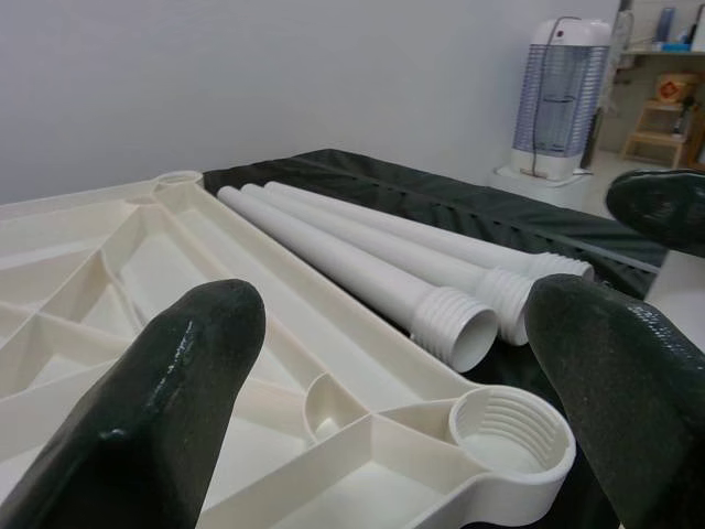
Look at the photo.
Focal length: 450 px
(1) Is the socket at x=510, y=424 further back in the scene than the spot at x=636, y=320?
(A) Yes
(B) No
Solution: (A) Yes
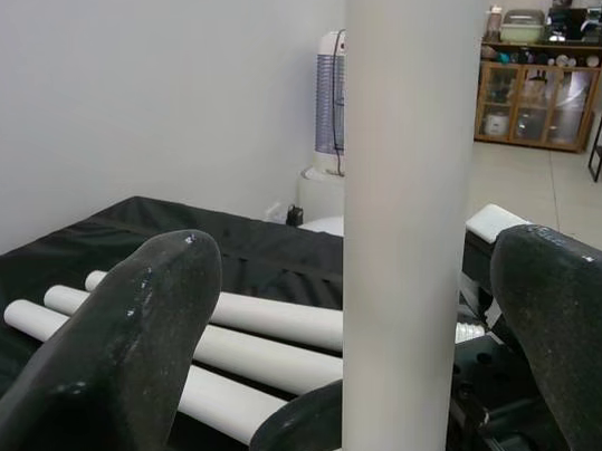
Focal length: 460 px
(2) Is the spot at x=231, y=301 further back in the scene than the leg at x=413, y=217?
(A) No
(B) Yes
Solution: (B) Yes
